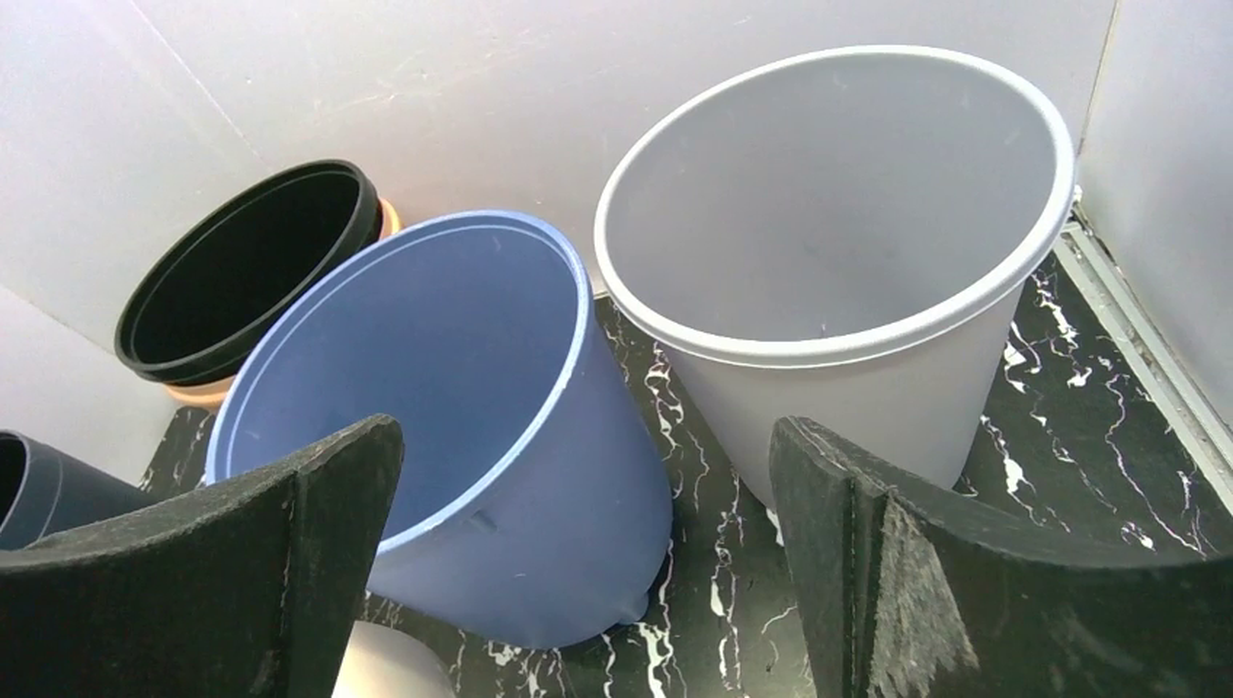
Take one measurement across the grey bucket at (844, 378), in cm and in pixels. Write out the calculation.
Physical size ≈ 23.9 cm
Opposite edges: (611, 174), (1007, 336)
Apparent size = √((1007 − 611)² + (336 − 174)²) = 428 px
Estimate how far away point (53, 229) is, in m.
0.71
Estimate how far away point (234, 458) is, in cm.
37.2
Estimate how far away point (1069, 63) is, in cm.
55.5
